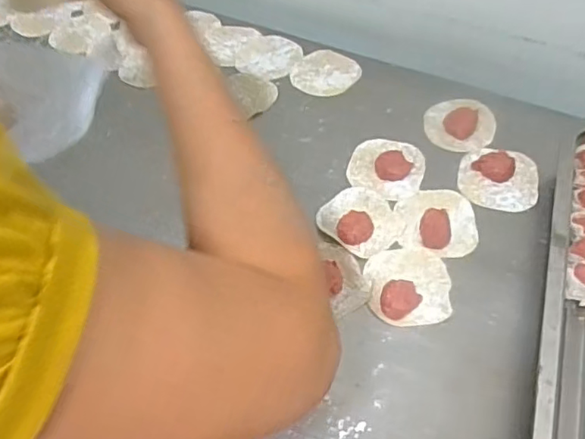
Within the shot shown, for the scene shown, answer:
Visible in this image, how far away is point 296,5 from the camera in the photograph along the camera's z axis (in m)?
0.92

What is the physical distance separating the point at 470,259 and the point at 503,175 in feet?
0.35

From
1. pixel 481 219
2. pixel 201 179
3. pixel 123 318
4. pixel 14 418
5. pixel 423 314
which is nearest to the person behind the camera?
pixel 14 418

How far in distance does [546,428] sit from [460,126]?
0.34 metres

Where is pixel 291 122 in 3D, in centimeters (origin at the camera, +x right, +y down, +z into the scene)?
(-0.1, -11.5, 69.4)

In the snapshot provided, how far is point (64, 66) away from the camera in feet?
1.29

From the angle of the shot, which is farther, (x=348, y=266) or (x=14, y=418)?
(x=348, y=266)

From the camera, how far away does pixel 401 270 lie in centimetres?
56.8

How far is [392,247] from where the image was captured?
587 mm

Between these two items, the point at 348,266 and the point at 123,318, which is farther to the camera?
the point at 348,266

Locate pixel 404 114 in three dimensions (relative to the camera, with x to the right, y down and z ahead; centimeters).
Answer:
(13.2, -12.4, 68.9)

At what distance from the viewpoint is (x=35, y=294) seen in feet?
0.54

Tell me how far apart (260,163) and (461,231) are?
325mm

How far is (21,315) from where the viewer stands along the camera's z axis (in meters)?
0.16

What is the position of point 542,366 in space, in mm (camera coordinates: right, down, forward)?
(198, 117, 463)

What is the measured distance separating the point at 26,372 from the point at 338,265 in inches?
16.55

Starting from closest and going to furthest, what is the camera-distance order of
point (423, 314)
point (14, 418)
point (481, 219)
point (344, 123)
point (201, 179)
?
point (14, 418) → point (201, 179) → point (423, 314) → point (481, 219) → point (344, 123)

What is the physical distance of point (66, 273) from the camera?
17.6 cm

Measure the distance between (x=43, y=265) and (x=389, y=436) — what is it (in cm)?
38.6

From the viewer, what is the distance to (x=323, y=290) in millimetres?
307

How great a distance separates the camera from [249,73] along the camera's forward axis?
2.444ft

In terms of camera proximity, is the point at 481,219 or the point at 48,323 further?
the point at 481,219

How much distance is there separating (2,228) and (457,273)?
0.48 meters
